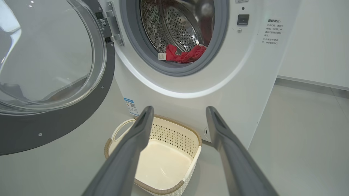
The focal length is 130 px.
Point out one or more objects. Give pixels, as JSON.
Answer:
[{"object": "clothes", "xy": [182, 55]}, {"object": "basket", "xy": [169, 136]}]

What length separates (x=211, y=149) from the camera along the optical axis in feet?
1.73
